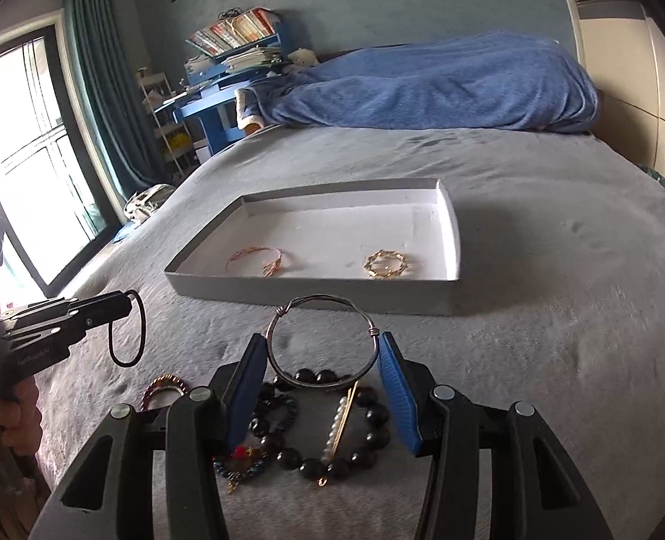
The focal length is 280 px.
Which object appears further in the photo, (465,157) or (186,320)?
(465,157)

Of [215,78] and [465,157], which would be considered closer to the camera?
[465,157]

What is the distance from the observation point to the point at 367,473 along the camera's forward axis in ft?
0.41

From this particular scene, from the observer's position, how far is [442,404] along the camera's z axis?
0.07 m

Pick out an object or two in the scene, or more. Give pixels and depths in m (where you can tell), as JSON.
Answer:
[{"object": "silver wire bangle", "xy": [322, 341]}, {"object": "pearl pin", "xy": [339, 422], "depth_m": 0.150}, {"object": "dark red bead bracelet", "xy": [164, 386]}, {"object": "multicoloured bead strand", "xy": [241, 463]}]

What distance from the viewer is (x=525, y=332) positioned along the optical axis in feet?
0.57

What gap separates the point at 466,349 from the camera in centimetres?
17.8

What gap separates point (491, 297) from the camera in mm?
209

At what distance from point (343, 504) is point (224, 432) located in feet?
0.35

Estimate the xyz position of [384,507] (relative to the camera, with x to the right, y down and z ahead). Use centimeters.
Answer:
(3.0, 12.6, 10.8)

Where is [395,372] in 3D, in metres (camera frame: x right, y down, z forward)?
(0.022, 0.035, 0.089)

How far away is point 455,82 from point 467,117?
0.507ft

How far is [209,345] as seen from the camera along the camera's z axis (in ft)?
0.74

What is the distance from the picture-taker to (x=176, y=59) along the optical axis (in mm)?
1465

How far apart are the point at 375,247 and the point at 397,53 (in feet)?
3.57

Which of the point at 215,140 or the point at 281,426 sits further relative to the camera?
the point at 215,140

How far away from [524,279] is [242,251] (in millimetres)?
314

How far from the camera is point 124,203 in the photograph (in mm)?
1601
